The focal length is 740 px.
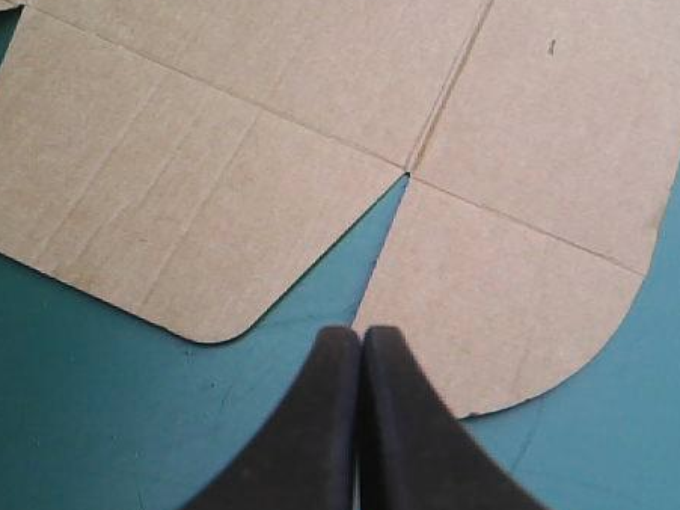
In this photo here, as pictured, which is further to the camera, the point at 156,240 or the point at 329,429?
the point at 156,240

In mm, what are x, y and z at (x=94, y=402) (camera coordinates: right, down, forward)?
(-77, 46, 241)

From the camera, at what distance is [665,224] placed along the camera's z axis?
270 millimetres

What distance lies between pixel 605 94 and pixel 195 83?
0.16m

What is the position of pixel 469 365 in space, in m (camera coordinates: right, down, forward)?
(0.042, 0.036, 0.248)

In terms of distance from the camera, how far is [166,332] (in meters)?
0.25

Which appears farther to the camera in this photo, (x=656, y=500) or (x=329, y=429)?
(x=656, y=500)

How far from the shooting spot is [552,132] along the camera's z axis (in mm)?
283

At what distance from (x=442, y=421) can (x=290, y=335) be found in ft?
0.54

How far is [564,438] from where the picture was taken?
0.800 ft

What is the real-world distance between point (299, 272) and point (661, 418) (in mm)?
128

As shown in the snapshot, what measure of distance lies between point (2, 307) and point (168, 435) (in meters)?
0.07

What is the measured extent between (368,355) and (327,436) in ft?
0.07

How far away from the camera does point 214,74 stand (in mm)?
281

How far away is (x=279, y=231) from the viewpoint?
0.26 meters

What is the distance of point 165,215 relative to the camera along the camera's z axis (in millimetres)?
261

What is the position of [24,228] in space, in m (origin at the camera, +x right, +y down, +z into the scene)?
(-0.106, -0.009, 0.255)

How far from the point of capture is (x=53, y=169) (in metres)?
0.26

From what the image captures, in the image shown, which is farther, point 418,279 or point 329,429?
point 418,279

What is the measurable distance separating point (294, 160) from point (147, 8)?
0.09 m

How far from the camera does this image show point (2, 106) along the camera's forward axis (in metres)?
0.27
